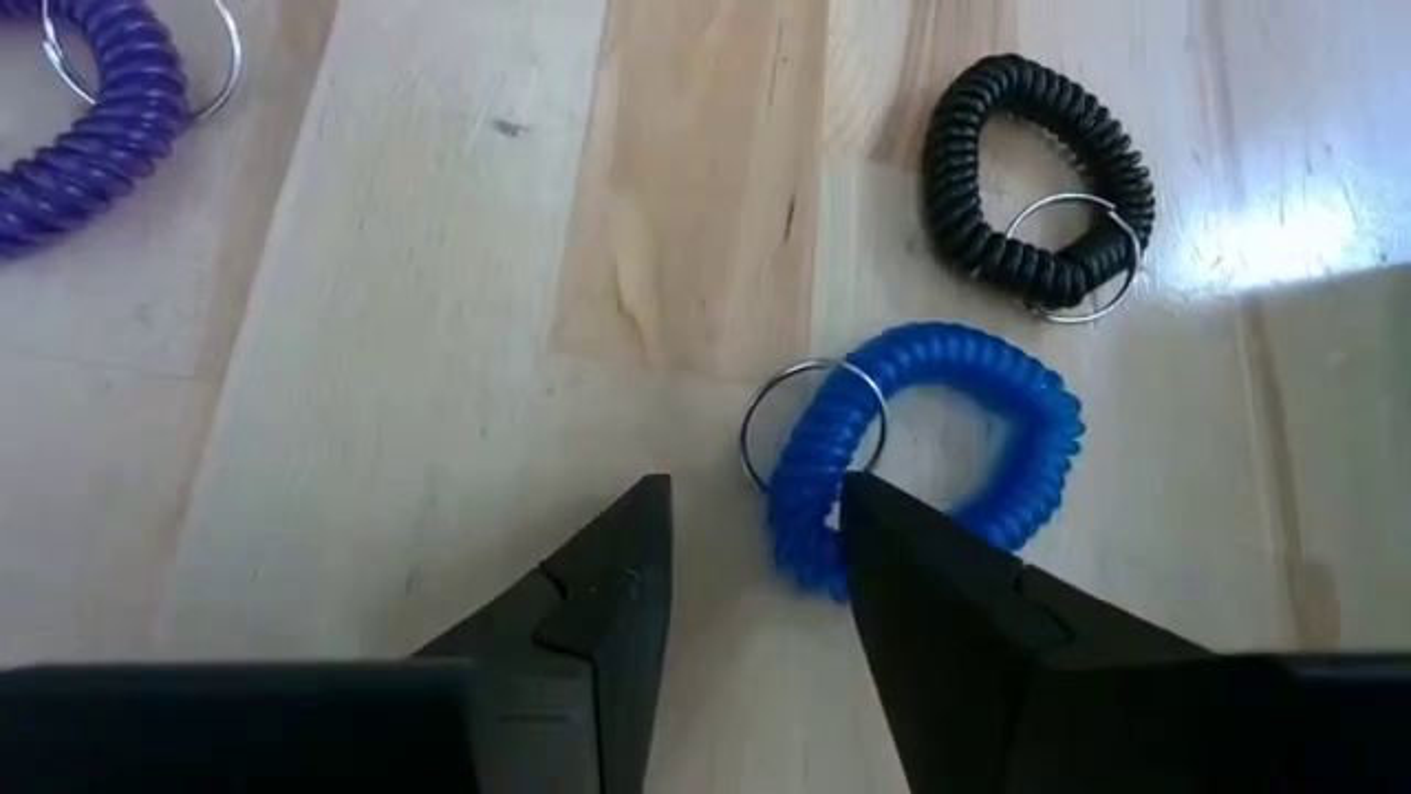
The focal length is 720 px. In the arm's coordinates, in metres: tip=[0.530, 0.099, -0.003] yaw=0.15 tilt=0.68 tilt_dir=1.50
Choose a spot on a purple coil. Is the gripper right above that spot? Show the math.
Purple coil: pixel (60, 186)
Where the gripper would land: (771, 519)
Offset right in the image: about -0.102 m
Offset up in the image: about 0.041 m
Image right, in the arm's axes = (cos(yaw), sin(yaw)) = (cos(0.15), sin(0.15)) = (0.989, 0.149)
Image up, in the arm's axes = (-sin(yaw), cos(yaw)) = (-0.149, 0.989)
Move = offset right * image right + offset up * image up = -0.102 * (0.989, 0.149) + 0.041 * (-0.149, 0.989) = (-0.107, 0.025) m
New position = tip + move = (0.530, 0.099) + (-0.107, 0.025) = (0.423, 0.124) m
Distance to move = sqrt((-0.107)^2 + 0.025^2) = 0.110 m
Lined up (within 0.02 m)? 0.110 >= 0.02, so no
